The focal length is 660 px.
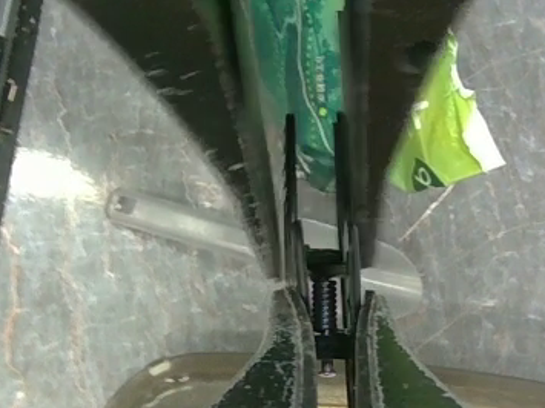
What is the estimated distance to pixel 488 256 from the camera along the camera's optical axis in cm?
52.7

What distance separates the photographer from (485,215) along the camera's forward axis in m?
0.534

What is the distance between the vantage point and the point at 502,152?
0.547 metres

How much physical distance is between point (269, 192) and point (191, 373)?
0.268m

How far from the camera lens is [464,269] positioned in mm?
523

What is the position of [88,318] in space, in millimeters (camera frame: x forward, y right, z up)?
(480, -128, -81)

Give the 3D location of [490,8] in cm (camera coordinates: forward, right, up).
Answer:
(57.4, 19.4, 17.4)

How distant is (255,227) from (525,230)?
0.428m

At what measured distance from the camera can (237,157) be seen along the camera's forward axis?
0.477ft

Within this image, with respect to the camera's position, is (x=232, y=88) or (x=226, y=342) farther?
(x=226, y=342)

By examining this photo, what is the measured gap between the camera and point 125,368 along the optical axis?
1.561ft

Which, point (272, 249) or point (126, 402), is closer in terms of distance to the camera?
point (272, 249)

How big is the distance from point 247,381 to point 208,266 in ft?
1.323

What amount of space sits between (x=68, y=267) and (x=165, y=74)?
1.273ft

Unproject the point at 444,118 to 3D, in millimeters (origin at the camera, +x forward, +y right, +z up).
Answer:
(334, 89, 44)

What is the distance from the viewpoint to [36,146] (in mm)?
500

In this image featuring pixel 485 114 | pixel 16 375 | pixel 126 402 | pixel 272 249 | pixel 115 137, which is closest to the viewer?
pixel 272 249

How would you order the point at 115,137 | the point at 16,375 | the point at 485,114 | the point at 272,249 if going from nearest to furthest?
the point at 272,249, the point at 16,375, the point at 115,137, the point at 485,114

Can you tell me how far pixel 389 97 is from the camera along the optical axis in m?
0.132

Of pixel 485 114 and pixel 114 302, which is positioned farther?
pixel 485 114

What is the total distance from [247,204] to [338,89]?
242mm

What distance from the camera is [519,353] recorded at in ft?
1.688

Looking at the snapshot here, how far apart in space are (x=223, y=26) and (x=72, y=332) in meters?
0.397
